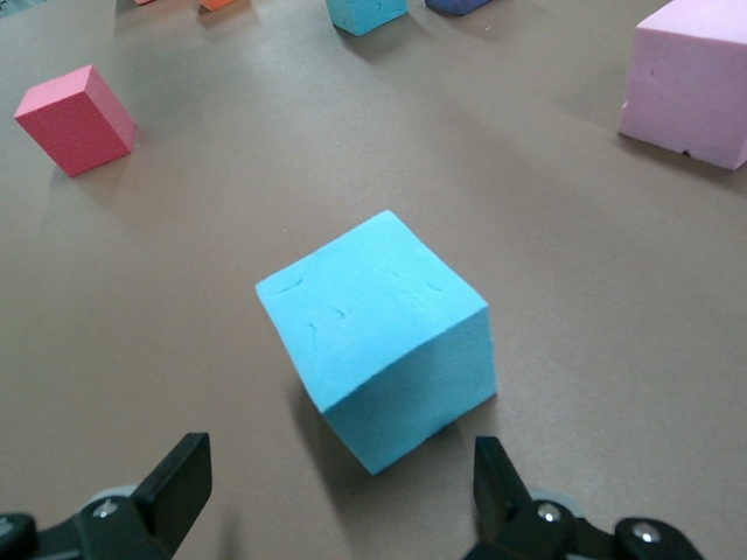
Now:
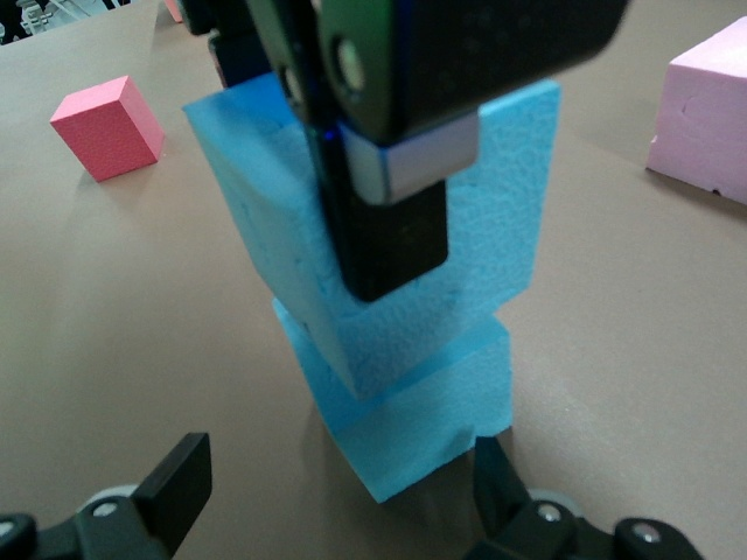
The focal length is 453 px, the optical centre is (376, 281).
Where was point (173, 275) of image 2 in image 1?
[156, 268]
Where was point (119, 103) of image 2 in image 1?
[85, 94]
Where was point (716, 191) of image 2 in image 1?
[685, 153]
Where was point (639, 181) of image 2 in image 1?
[611, 146]
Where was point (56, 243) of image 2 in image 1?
[34, 242]
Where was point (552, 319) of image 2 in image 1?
[532, 287]
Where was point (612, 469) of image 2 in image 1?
[593, 427]
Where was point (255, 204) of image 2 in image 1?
moved
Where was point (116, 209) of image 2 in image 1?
[92, 204]
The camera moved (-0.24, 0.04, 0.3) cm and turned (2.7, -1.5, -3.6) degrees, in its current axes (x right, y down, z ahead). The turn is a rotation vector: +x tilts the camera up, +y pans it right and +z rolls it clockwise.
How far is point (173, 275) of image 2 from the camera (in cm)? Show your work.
In image 1: (156, 268)
Lens distortion: small
Without the rotation = (156, 268) rotated by (-2.7, 1.5, 3.6) degrees = (171, 276)
Parallax in x = 171 − 173 = -2 px, too small to triangulate
Estimated depth ≈ 29.2 cm
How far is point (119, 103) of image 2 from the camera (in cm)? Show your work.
In image 1: (85, 94)
Lens distortion: small
Without the rotation = (85, 94) rotated by (-2.7, 1.5, 3.6) degrees = (118, 104)
Parallax in x = 118 − 119 = -1 px, too small to triangulate
Estimated depth ≈ 37.2 cm
